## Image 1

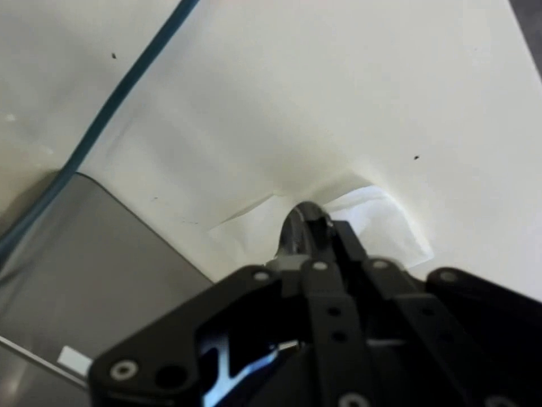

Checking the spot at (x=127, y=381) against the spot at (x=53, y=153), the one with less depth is the spot at (x=127, y=381).
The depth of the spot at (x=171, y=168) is 37 cm.
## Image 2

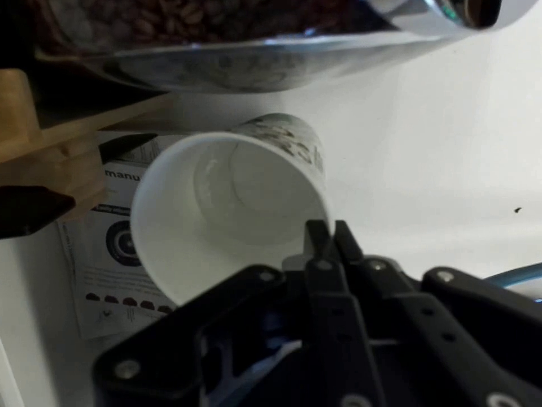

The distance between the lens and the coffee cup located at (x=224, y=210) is 25 cm.
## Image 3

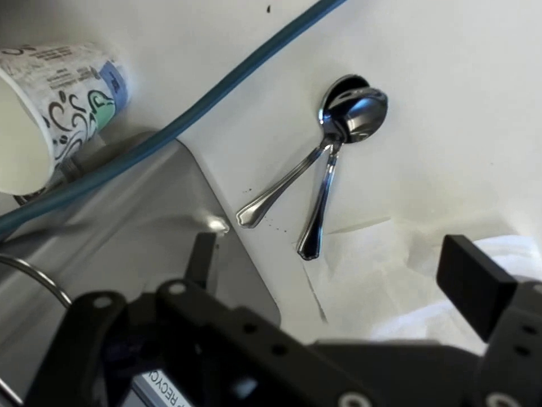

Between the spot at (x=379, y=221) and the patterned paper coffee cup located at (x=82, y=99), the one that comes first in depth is the patterned paper coffee cup located at (x=82, y=99).
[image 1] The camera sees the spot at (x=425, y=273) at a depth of 44 cm.
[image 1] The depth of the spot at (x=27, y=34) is 30 cm.
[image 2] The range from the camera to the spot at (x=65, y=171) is 19 cm.
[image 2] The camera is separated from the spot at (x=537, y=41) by 26 cm.
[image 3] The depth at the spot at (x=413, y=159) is 30 cm.
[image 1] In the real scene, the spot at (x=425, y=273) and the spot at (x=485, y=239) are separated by 7 cm, point to point.
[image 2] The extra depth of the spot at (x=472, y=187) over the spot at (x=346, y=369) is 22 cm.
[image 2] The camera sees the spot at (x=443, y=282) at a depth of 12 cm.
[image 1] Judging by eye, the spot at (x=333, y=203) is 38 cm from the camera.
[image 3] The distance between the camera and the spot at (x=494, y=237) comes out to 31 cm.
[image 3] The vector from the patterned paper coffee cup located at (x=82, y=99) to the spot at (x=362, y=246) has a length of 24 cm.
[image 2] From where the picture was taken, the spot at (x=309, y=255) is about 15 cm away.
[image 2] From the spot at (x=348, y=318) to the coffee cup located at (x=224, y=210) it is 17 cm.
